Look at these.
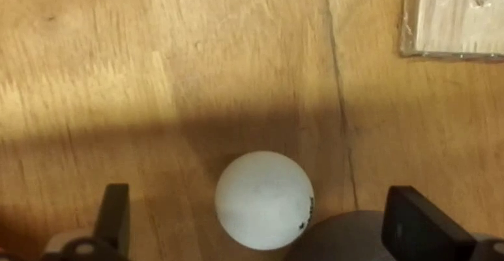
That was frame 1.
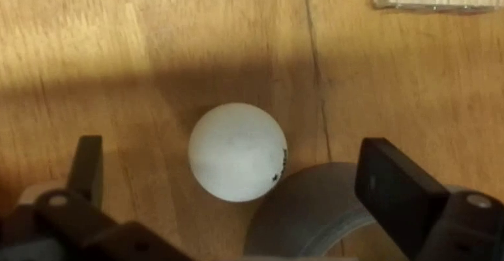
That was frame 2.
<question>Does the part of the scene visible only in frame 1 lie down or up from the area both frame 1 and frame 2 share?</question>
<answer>up</answer>
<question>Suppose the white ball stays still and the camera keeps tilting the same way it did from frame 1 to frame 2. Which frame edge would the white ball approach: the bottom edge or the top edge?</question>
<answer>the top edge</answer>
